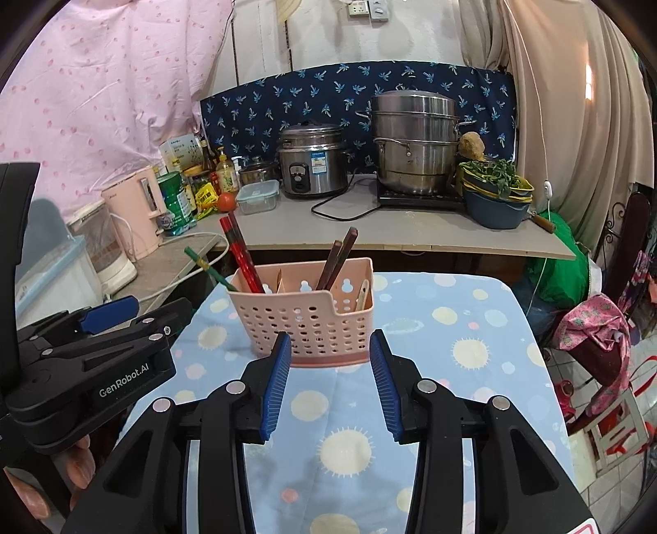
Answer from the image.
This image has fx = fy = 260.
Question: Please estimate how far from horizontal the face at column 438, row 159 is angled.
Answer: 84 degrees

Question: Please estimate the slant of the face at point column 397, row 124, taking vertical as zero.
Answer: 0 degrees

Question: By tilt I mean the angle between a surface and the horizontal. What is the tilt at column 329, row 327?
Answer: 88 degrees

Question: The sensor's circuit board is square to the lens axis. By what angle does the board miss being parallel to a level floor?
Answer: 57 degrees

